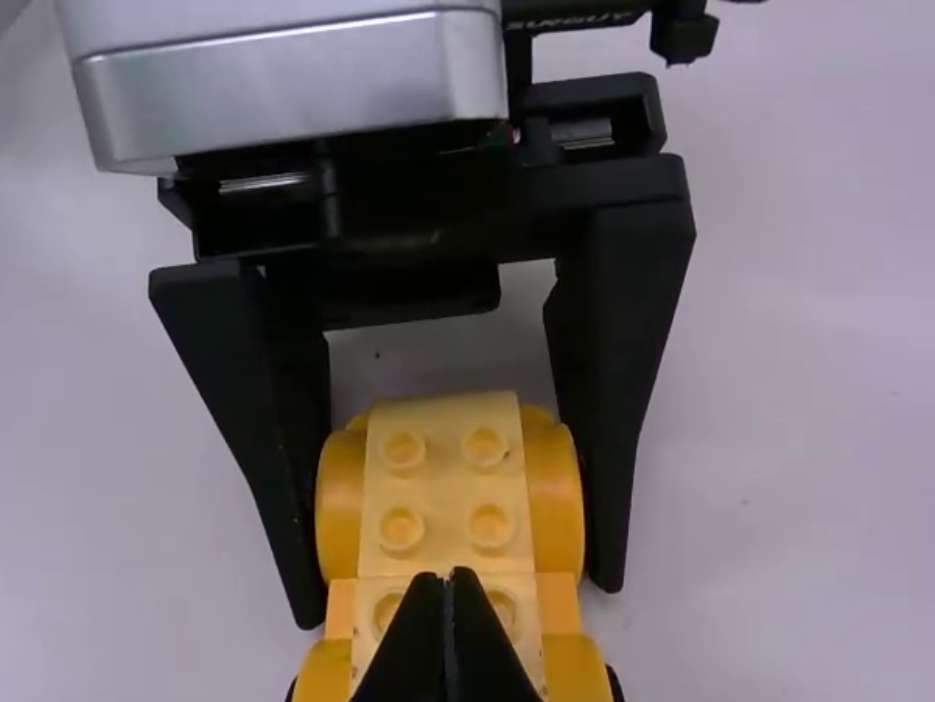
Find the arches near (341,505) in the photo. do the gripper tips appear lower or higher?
Lower

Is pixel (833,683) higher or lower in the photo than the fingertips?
Lower

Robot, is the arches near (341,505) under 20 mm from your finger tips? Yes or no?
No

